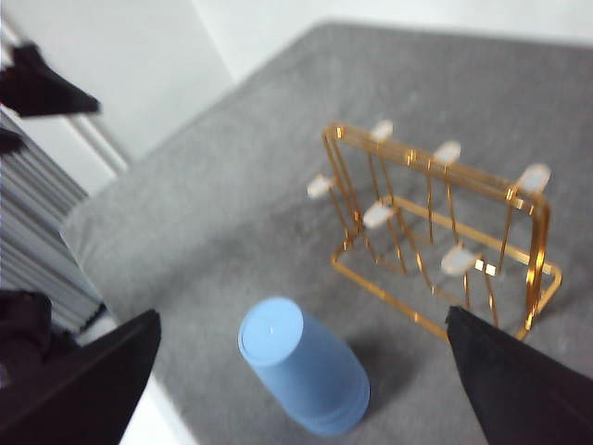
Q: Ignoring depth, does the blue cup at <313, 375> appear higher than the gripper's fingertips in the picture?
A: No.
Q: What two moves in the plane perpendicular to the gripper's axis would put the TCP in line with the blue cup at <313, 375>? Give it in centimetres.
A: Right 0.7 centimetres; down 16.1 centimetres.
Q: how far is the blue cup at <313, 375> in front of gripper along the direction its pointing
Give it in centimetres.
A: Approximately 16.0 centimetres.
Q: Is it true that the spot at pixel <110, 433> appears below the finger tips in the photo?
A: Yes.
